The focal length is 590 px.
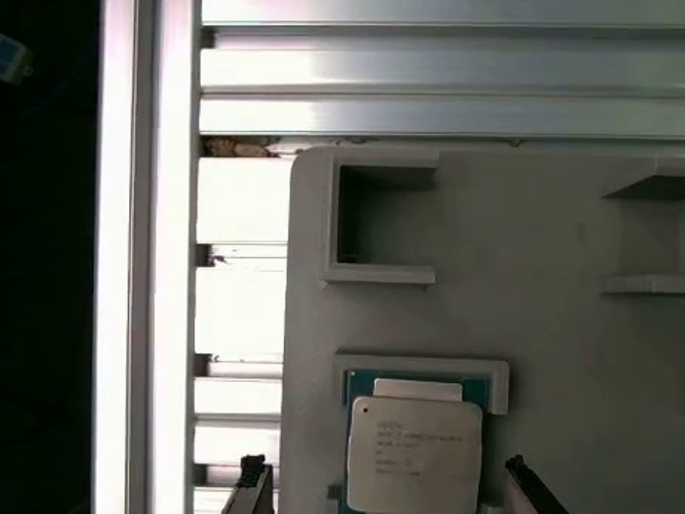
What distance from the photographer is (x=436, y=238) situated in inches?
8.05

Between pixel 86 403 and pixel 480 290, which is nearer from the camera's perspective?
pixel 480 290

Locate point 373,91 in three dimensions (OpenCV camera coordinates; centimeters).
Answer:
(1.1, -6.0, 21.6)

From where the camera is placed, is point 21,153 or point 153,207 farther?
point 21,153

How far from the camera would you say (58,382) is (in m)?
1.040

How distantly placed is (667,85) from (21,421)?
1.137 m

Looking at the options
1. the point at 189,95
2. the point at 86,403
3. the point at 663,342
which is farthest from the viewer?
the point at 86,403

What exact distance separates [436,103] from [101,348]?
0.150 m

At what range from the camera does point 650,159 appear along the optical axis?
8.04 inches

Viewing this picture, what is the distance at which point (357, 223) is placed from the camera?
0.205 metres

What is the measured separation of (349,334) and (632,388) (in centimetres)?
9.9

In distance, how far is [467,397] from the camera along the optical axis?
0.189 metres

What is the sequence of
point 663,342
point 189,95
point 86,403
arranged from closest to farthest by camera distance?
point 663,342
point 189,95
point 86,403

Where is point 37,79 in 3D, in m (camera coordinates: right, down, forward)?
(-0.541, -0.315, 1.060)

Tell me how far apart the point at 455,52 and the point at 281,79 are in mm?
64

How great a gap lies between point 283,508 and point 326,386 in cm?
4.6

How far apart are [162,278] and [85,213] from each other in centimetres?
92.2

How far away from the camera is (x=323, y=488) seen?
0.200m

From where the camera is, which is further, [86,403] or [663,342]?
[86,403]

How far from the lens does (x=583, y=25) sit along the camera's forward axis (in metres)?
0.212

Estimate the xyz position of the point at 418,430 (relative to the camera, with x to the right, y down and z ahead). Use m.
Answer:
(0.024, 0.056, 0.187)

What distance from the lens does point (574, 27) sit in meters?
0.212

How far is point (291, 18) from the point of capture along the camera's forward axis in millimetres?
218
